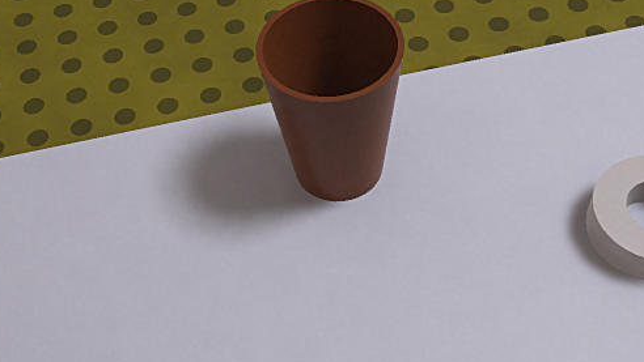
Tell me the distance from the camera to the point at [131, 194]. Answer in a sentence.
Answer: The point at [131, 194] sits about 49 cm away.
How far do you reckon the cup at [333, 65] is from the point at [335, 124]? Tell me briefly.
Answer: Close to 6 cm.
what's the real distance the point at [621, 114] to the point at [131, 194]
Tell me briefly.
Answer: approx 28 cm
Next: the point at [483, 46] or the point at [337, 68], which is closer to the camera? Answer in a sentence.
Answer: The point at [337, 68] is closest.
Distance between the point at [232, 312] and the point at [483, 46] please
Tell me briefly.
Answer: Straight line: 23 cm.
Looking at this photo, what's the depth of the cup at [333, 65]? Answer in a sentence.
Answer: It's about 47 cm away.
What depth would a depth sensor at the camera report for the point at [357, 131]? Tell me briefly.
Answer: 42 cm from the camera.
